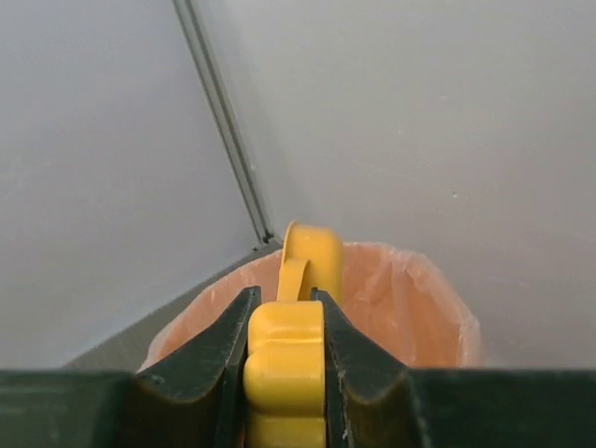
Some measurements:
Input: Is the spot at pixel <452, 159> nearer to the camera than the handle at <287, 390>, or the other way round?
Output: handle at <287, 390>
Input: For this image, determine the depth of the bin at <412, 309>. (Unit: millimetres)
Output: 371
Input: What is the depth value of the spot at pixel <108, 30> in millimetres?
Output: 681
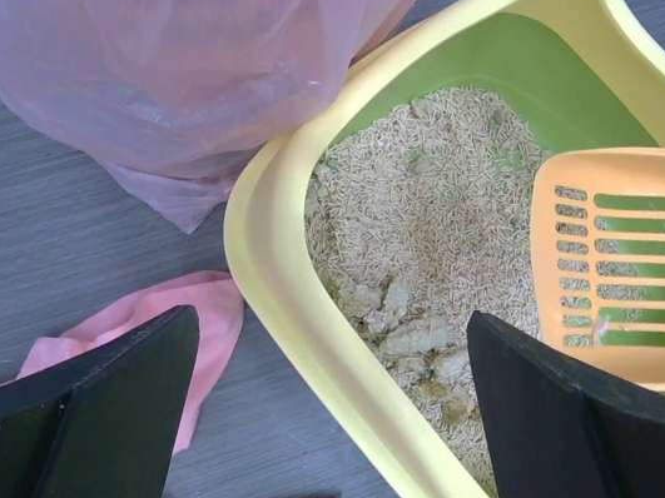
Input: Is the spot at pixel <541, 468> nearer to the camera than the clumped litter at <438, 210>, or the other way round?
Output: spot at pixel <541, 468>
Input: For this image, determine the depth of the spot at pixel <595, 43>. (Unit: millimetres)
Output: 288
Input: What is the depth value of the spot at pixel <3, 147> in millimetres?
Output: 362
